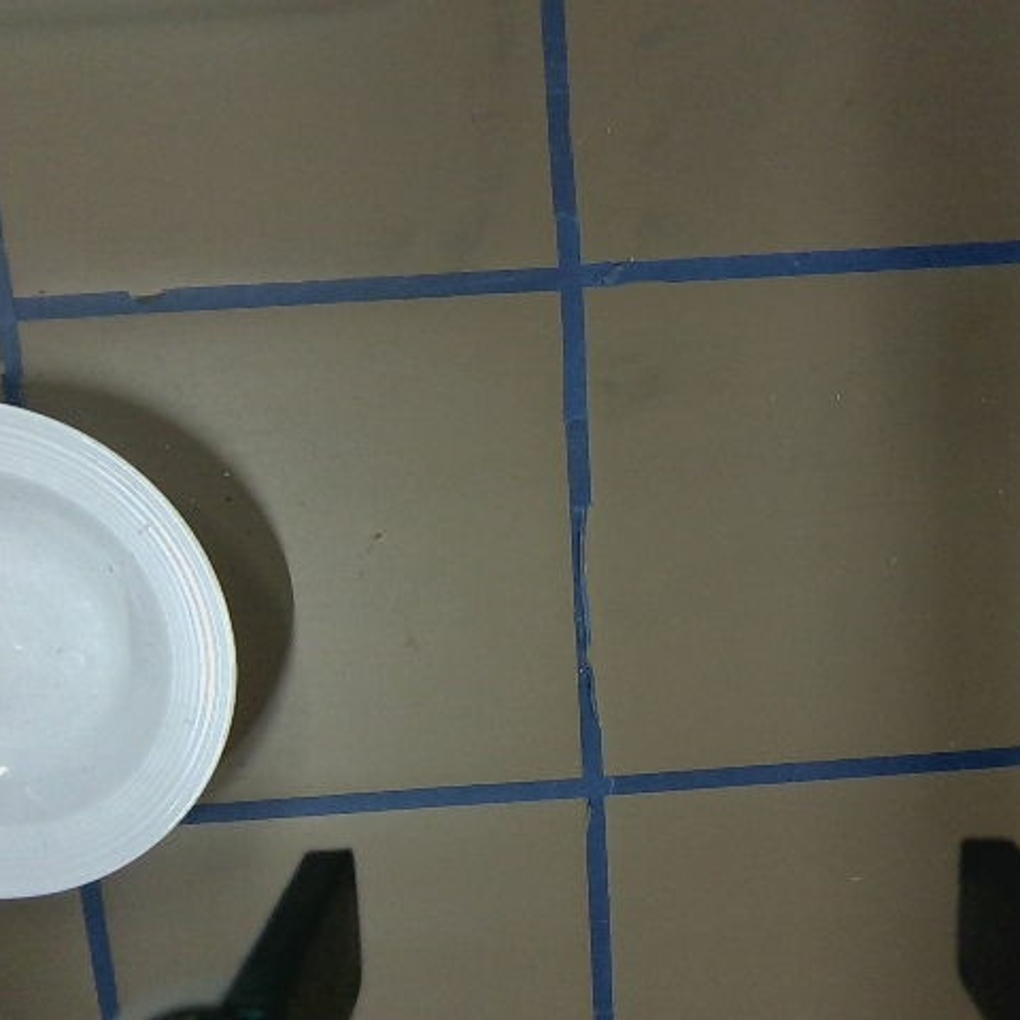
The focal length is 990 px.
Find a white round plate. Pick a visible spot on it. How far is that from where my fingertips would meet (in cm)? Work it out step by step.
Where the fingertips would meet: pixel (650, 865), depth ≈ 16.0 cm
White round plate: pixel (66, 636), depth ≈ 44.5 cm
Ahead = object depth - fingertip depth = 44.5 - 16.0 = 28.5 cm
Right of the fingertips ≈ -24.2 cm
Down from the fingertips ≈ -0.1 cm
Distance = sqrt(ahead^2 + right^2 + down^2) = sqrt(28.5^2 + (-24.2)^2 + (-0.1)^2) = 37.4 cm
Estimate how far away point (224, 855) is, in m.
0.474
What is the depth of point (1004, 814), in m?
0.488
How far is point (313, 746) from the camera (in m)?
0.466
